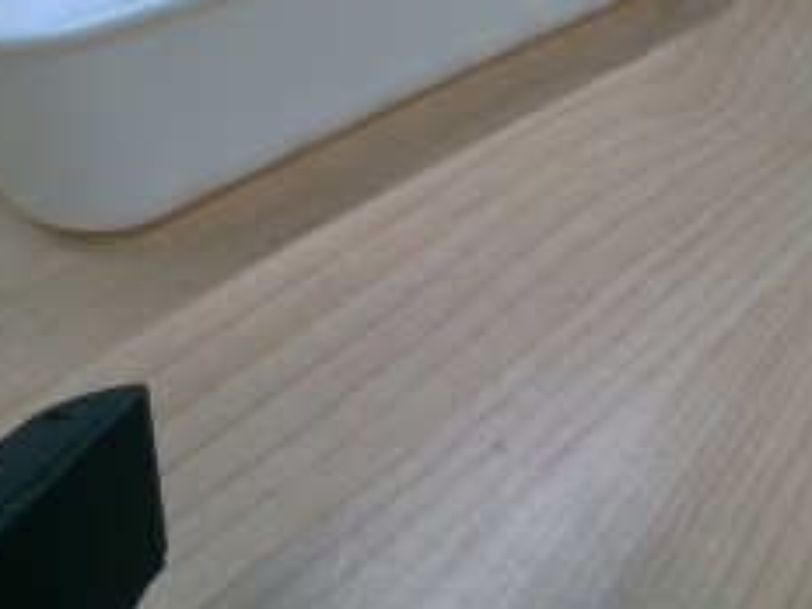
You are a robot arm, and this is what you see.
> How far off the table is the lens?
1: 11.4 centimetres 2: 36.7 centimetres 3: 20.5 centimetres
1
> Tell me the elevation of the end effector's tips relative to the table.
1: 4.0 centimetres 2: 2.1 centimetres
2
